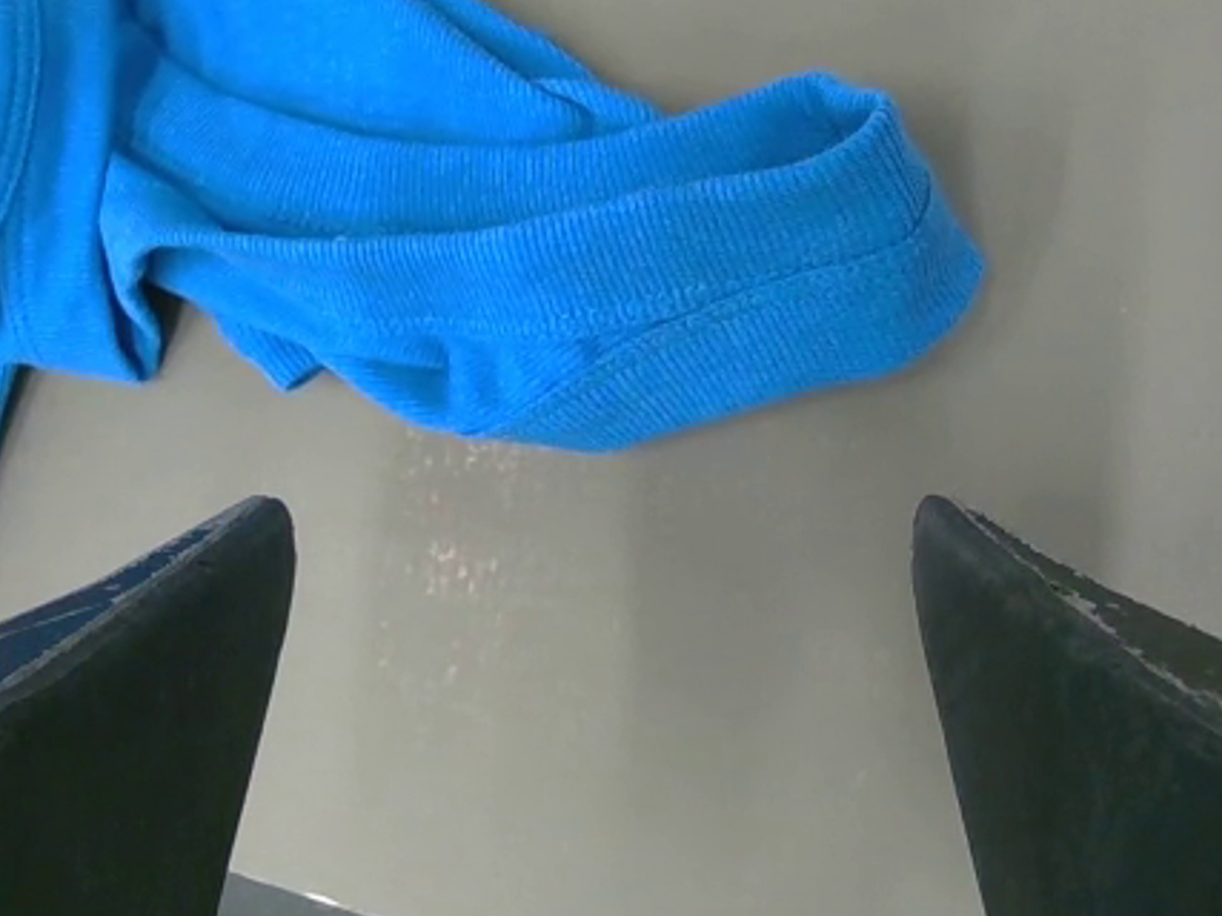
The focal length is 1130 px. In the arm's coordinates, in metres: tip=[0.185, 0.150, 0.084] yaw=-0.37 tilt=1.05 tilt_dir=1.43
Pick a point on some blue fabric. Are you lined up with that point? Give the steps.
Blue fabric: at (52, 64)
Going straight down, the gripper lands at: (751, 518)
Gap right in the picture ≈ -0.138 m
Gap up in the picture ≈ 0.096 m
Picture right, in the arm's axes = (cos(yaw), sin(yaw)) = (cos(-0.37), sin(-0.37)) = (0.932, -0.362)
Picture up, in the arm's axes = (-sin(yaw), cos(yaw)) = (0.362, 0.932)
Move = gap right × picture right + gap up × picture up = -0.138 × (0.932, -0.362) + 0.096 × (0.362, 0.932) = (-0.094, 0.139) m
Goal = tip + move = (0.185, 0.150) + (-0.094, 0.139) = (0.091, 0.289) m
Length of the move = √((-0.094)² + 0.139²) = 0.168 m
Lined up (within 0.02 m)? 0.168 ≥ 0.02, so no
